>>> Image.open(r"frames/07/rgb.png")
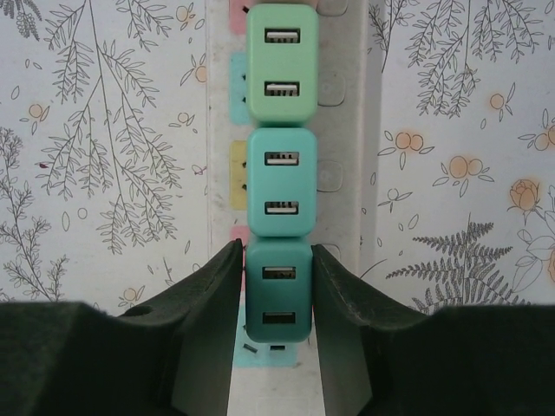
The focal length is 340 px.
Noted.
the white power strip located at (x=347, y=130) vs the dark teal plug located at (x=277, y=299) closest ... the dark teal plug
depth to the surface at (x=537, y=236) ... 0.21 m
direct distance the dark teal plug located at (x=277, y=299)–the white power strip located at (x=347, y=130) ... 0.09 m
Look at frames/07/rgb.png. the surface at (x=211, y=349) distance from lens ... 0.08 m
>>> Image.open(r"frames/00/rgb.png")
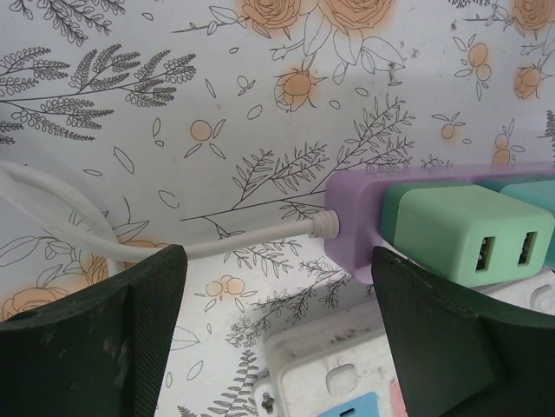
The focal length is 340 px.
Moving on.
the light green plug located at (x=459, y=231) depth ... 0.11 m
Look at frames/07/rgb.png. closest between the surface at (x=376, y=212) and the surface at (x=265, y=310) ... the surface at (x=265, y=310)
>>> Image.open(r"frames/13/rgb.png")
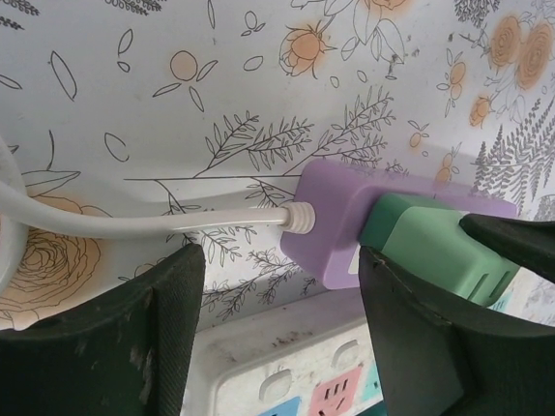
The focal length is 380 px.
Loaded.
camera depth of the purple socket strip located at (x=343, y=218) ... 0.15 m
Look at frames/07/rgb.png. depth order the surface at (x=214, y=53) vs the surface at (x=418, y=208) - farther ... the surface at (x=418, y=208)
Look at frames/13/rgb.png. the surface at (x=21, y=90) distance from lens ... 0.10 m
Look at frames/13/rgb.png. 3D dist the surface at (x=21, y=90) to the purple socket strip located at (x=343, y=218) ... 0.11 m
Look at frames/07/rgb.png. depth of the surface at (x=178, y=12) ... 0.19 m
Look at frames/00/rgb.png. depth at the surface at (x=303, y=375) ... 0.16 m
